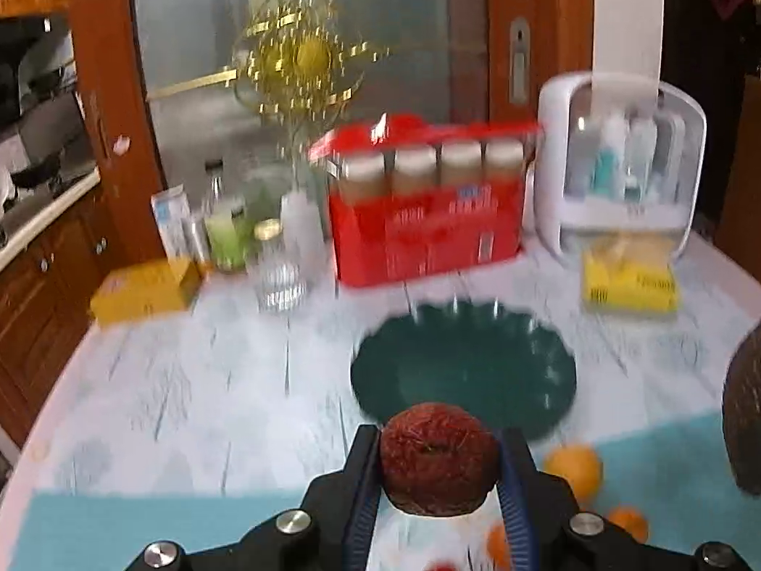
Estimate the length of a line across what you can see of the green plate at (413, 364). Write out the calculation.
Physical size ≈ 24.3 cm
Edge pixels: (356, 352), (576, 377)
Size in pixels = √((576 − 356)² + (377 − 352)²) = 221 px
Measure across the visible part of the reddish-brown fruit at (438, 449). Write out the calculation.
Physical size ≈ 2.9 cm
Edge pixels: (437, 402), (441, 518)
Size in pixels = √((441 − 437)² + (518 − 402)²) = 116 px
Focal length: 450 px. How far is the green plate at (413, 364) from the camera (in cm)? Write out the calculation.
Distance = focal length × physical size ÷ size in pixels = 450 × 24.3 ÷ 221 = 49.5 cm
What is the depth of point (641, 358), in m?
0.504
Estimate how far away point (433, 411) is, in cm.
11.1
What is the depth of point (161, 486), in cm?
37.1
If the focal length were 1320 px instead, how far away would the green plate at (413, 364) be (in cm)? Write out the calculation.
Distance = focal length × physical size ÷ size in pixels = 1320 × 24.3 ÷ 221 = 145.1 cm
